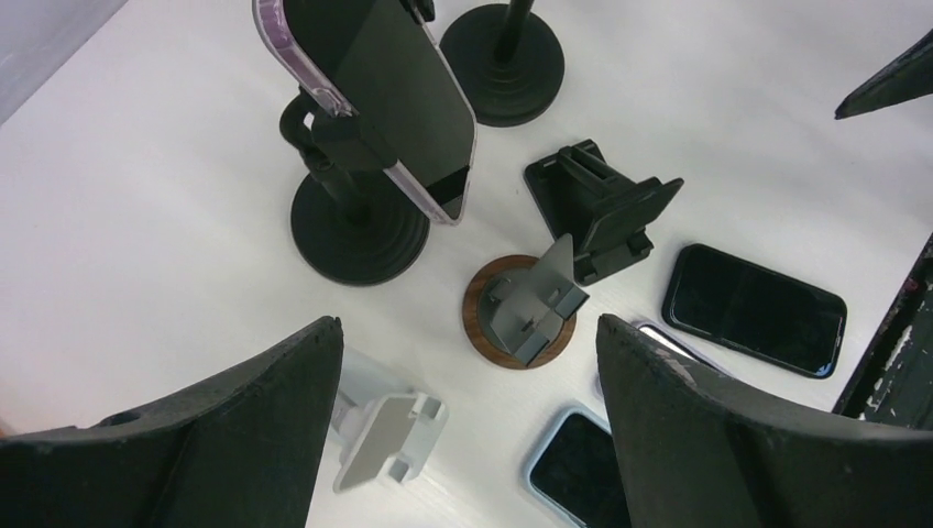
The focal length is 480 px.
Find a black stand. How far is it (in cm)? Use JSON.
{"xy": [500, 46], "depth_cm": 38.8}
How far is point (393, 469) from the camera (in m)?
0.35
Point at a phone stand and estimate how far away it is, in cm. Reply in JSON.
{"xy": [601, 208], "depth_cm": 31.8}
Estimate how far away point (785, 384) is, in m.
0.40
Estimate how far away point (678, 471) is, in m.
0.09
